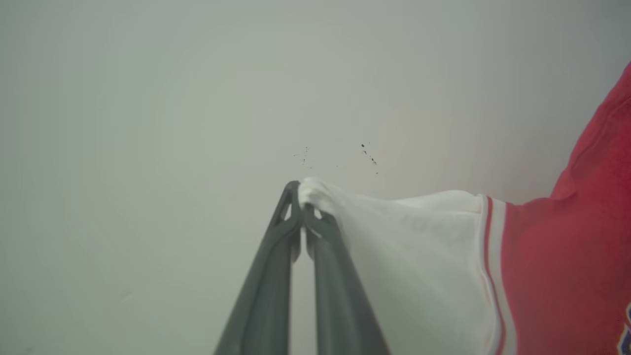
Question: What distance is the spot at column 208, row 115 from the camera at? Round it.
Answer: 0.37 m

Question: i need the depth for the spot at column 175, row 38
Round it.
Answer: 0.37 m

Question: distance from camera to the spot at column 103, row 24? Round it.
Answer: 0.36 m

